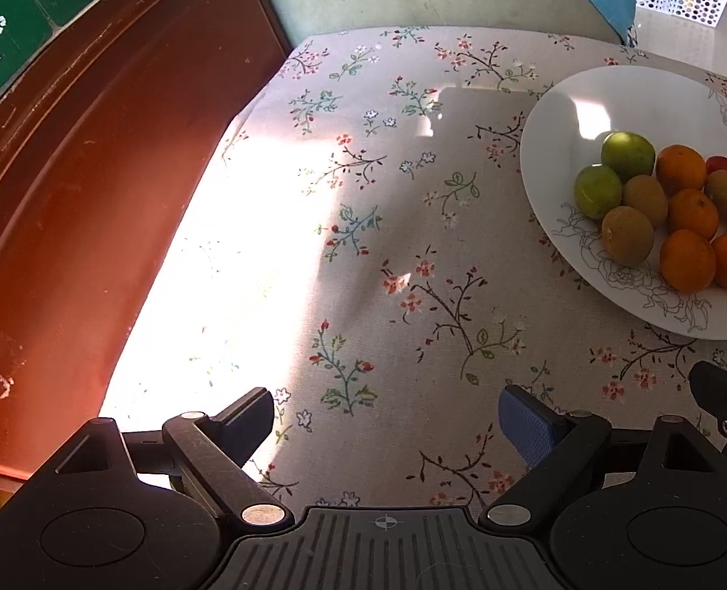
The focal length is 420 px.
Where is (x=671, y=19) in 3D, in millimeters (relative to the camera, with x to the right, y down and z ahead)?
(834, -765, 730)

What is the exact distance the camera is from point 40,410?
8.11 inches

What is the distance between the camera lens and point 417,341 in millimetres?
209

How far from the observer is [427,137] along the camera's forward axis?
0.261 meters

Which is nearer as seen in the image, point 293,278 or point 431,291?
point 431,291

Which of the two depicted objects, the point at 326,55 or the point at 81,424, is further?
the point at 326,55

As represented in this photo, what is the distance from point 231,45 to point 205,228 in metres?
0.162

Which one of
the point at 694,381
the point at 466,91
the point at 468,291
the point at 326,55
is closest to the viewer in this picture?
the point at 694,381

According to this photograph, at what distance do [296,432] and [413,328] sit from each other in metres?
0.081

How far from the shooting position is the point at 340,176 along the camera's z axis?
0.268m

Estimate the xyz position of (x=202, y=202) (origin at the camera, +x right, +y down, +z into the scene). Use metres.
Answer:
(-0.122, -0.069, 0.296)

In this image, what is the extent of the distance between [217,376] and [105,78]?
0.660 feet

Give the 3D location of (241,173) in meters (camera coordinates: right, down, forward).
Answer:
(-0.091, -0.090, 0.295)

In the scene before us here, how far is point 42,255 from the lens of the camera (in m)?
0.197

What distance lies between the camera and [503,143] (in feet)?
0.794

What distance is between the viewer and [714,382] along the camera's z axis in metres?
0.103

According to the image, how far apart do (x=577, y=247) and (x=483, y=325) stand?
62 mm

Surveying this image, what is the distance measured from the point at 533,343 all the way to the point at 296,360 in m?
0.123

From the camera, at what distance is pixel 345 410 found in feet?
0.668

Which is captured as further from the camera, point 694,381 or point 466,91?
point 466,91

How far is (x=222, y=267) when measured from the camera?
26.5 centimetres

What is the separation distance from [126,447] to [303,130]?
0.263m

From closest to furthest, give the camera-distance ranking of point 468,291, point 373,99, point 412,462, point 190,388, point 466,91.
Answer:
1. point 412,462
2. point 468,291
3. point 190,388
4. point 466,91
5. point 373,99
